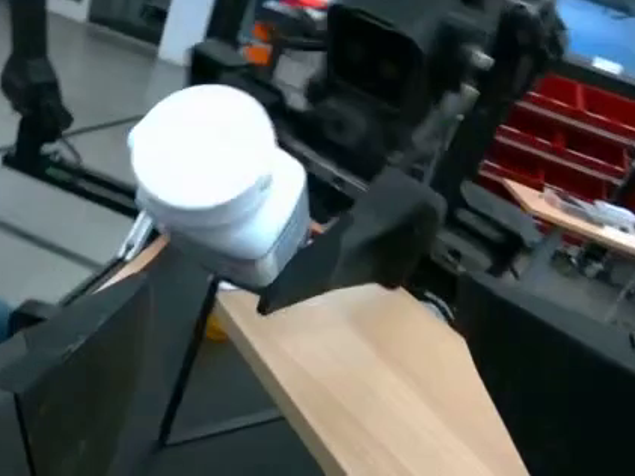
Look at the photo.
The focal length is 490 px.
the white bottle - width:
3.9 cm.
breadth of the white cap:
3.8 cm.
